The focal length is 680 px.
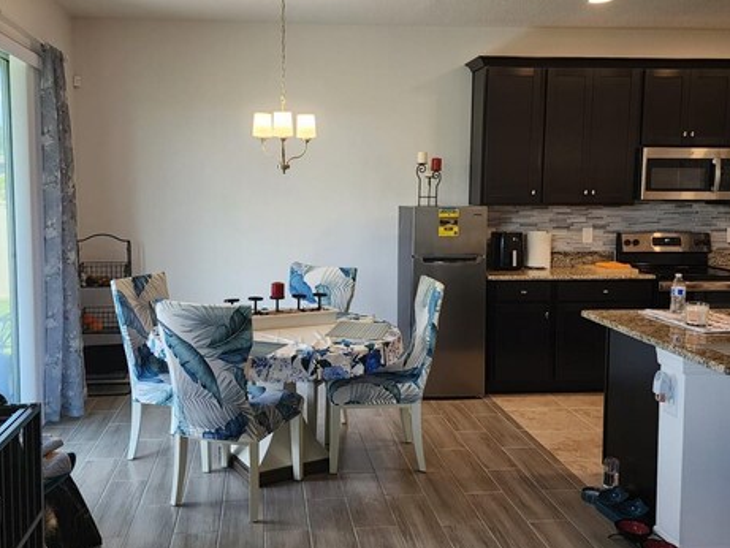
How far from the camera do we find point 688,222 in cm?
556

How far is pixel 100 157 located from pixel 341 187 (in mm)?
1821

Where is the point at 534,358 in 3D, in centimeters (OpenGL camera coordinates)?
(122, -61, -503)

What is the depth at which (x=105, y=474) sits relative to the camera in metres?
3.42

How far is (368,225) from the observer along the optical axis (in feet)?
17.3

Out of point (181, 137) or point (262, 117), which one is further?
point (181, 137)

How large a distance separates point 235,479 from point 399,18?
11.0ft

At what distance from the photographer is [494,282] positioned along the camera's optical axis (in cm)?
490

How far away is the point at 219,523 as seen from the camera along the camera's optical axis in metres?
2.96

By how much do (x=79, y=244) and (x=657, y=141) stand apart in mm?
4370

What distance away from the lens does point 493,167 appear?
16.5 feet

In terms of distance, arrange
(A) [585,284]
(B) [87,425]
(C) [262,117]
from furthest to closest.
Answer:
(A) [585,284], (B) [87,425], (C) [262,117]

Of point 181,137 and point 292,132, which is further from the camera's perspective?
point 181,137

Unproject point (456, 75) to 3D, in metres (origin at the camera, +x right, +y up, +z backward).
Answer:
(0.71, 1.53, -5.24)

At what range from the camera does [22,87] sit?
386cm

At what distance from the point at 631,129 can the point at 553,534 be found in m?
3.26

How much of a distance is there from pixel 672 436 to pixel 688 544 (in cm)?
41

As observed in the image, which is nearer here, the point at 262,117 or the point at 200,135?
the point at 262,117

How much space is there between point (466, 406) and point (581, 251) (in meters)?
1.65

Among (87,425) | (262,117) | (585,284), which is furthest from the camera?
(585,284)

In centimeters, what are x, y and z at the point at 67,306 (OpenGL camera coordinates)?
(-189, -21, -420)

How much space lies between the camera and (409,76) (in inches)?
204

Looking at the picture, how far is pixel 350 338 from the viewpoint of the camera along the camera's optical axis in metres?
3.27
